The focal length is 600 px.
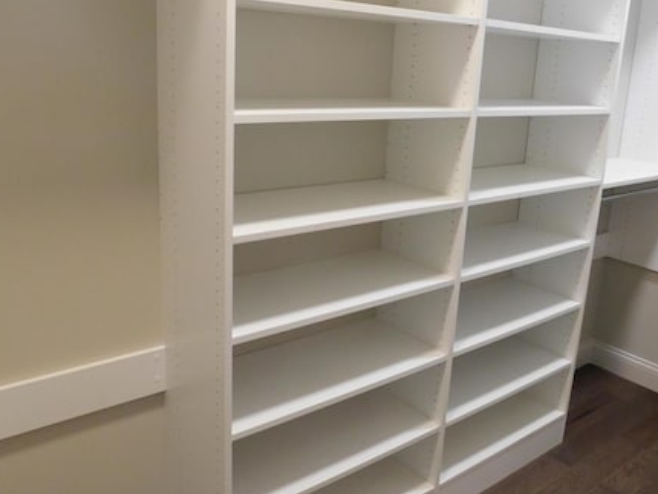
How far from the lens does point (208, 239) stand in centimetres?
150

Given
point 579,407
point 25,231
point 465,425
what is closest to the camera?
point 25,231

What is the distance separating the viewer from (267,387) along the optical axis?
1798mm

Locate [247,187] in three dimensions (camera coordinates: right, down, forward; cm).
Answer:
(-25, -18, 185)

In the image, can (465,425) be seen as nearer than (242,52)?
No

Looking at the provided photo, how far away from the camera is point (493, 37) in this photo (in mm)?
2303

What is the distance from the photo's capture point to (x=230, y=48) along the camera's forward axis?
4.28 feet

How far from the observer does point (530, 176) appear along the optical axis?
2332mm

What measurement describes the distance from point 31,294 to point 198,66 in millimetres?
728

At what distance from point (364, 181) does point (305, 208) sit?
0.45 meters

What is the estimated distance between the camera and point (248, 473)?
1.84m

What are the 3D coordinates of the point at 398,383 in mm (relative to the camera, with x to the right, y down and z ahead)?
(263, 505, 2257)

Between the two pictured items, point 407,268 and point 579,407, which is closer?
point 407,268

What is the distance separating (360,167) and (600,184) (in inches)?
39.6

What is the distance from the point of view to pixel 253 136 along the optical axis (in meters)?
1.83

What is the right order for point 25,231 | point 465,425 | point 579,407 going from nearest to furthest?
point 25,231, point 465,425, point 579,407

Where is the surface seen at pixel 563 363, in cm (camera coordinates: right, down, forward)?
(102, 50, 256)

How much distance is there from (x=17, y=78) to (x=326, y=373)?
115 cm

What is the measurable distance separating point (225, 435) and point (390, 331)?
0.79m

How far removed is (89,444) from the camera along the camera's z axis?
5.92ft

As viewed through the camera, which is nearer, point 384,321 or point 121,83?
point 121,83

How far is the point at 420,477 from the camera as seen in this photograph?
2.21 metres

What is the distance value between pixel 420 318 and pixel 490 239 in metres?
0.55
